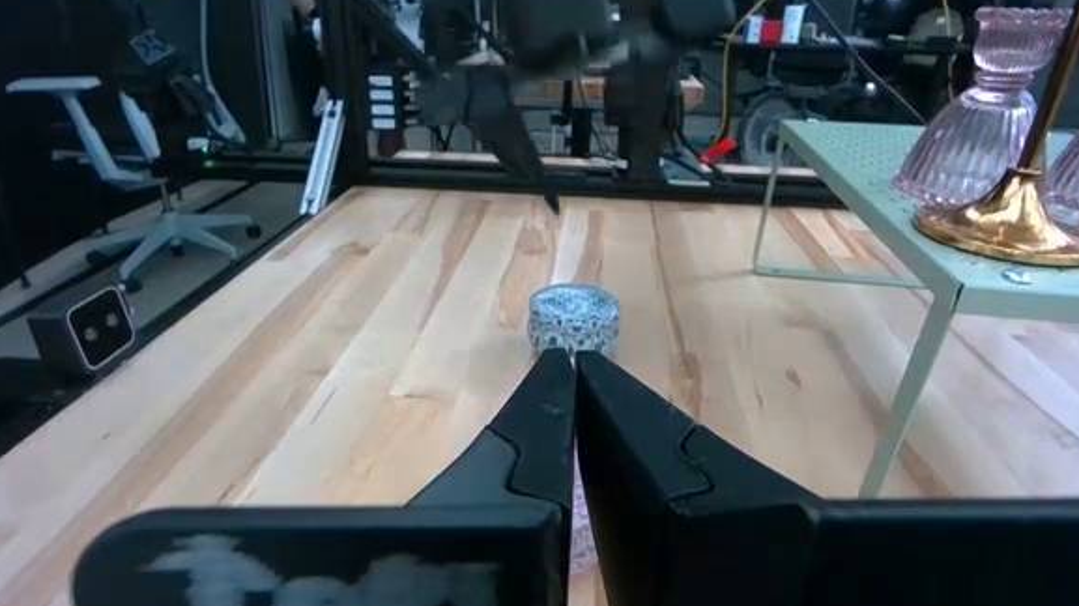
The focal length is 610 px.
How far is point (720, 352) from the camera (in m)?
0.427
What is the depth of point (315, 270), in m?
0.539
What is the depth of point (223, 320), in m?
0.456
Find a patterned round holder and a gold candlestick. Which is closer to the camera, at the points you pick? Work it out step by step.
Patterned round holder: at (573, 309), depth ~ 39.5 cm
Gold candlestick: at (1001, 227), depth ~ 24.6 cm
Comparison: 24.6 < 39.5
Answer: gold candlestick
